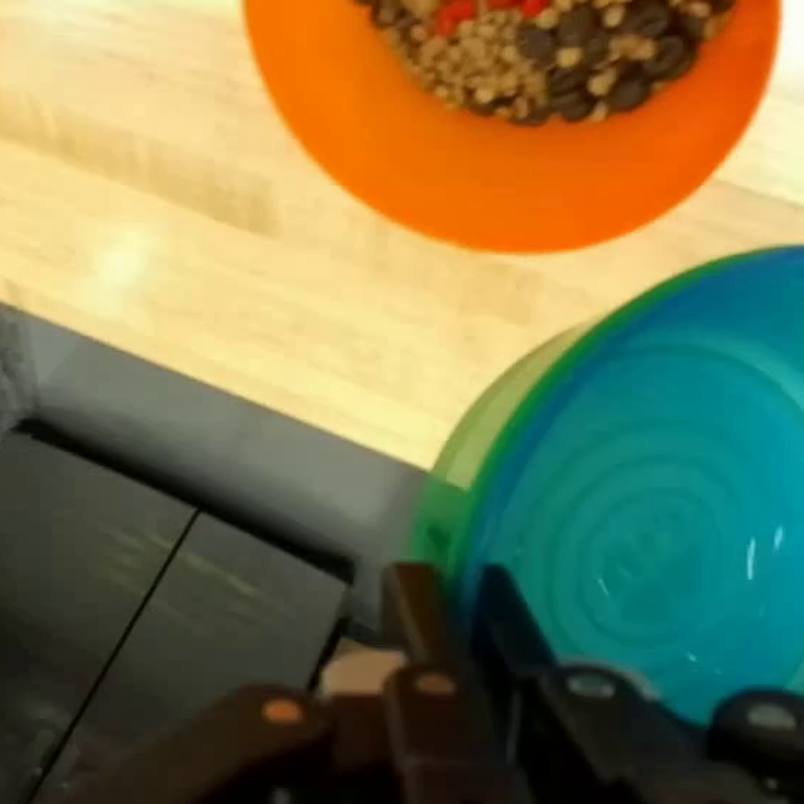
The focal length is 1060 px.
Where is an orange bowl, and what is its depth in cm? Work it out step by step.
Position in the image: (494, 190)
Edge pixels: (287, 127), (746, 127)
Span in the image = 746 - 287 = 459 px
Real span ≈ 11.0 cm
Distance = focal length * real span / span in the image = 1060 * 11.0 / 459 = 25.4 cm
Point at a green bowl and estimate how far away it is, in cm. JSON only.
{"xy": [784, 509], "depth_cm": 20.2}
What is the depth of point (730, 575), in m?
0.207
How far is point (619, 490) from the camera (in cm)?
20.0
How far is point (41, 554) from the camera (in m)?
2.223
